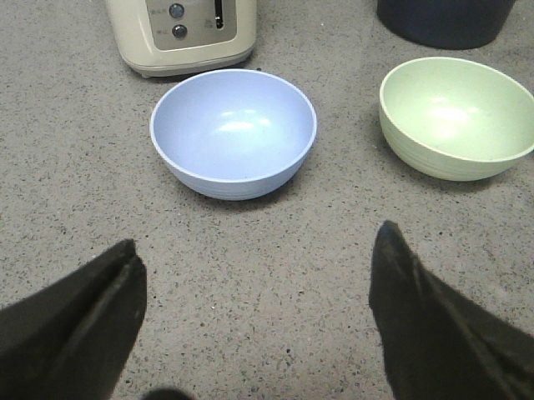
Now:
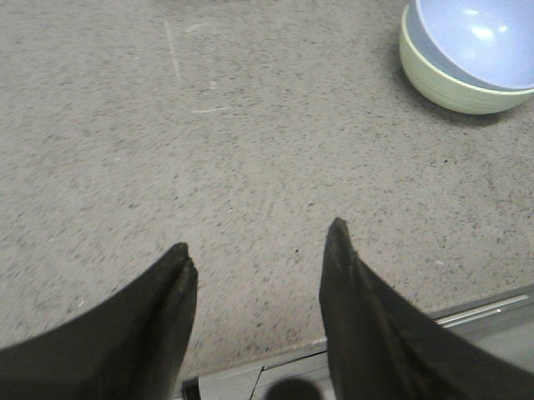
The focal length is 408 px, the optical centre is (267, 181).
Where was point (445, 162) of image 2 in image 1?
[440, 234]
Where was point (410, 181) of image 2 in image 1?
hidden
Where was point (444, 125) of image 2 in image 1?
[434, 194]
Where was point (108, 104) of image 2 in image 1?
[86, 197]
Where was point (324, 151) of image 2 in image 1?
[312, 231]
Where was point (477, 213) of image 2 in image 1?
[480, 290]
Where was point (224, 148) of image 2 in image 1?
[206, 236]
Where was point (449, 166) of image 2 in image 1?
[444, 238]
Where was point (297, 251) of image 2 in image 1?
[289, 349]
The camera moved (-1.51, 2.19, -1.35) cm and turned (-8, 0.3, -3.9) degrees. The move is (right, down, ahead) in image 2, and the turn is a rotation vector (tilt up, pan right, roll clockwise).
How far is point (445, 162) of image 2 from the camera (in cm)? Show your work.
Match in image 1: (440, 234)
Lens distortion: small
Corrected for the turn = (440, 234) rotated by (8, -0.3, 3.9) degrees = (434, 188)
Shift in y = 188 - 162 = 26 px
Pixels from centre = 188 - 181 = 7 px
Depth = (focal length * move down - pixels from centre * move ahead) / shift = (408 * 2.19 - 7 * (-1.35)) / 26 = (893.52 - (-9.45)) / 26 = 902.97 / 26 = 34.7 cm
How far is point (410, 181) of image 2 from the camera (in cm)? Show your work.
Match in image 1: hidden, so can't triangulate
Estimated depth: about 33.2 cm
